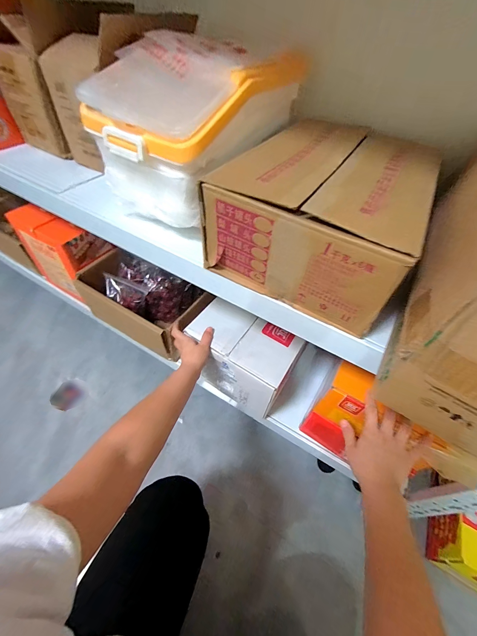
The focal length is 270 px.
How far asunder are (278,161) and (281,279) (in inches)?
6.54

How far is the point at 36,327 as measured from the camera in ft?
3.945

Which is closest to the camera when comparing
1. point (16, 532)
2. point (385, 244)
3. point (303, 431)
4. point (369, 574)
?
point (16, 532)

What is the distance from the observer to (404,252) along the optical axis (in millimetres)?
270

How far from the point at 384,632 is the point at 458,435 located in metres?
0.219

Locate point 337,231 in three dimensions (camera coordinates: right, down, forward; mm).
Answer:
(107, -93, 292)

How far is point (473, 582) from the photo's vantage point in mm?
663

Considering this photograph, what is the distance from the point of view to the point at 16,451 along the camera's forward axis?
34.52 inches

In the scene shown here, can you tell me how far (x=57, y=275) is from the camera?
86.9cm

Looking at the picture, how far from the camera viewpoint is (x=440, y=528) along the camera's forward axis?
750mm

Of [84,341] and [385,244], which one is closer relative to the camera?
[385,244]

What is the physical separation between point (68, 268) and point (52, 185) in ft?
0.876

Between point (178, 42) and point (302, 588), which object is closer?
point (178, 42)

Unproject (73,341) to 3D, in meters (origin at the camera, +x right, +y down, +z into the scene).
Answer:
(-0.721, 0.101, 1.179)

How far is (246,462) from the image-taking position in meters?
0.876

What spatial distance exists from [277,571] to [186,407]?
52.3 cm

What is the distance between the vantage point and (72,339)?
118.2cm

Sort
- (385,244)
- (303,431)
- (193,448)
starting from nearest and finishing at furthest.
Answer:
1. (385,244)
2. (303,431)
3. (193,448)

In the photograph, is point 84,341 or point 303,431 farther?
point 84,341

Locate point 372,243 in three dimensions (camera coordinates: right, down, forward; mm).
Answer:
(139, -77, 281)

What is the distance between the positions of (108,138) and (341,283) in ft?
1.270

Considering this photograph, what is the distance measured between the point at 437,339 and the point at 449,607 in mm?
998

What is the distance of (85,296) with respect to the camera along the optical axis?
0.978 m
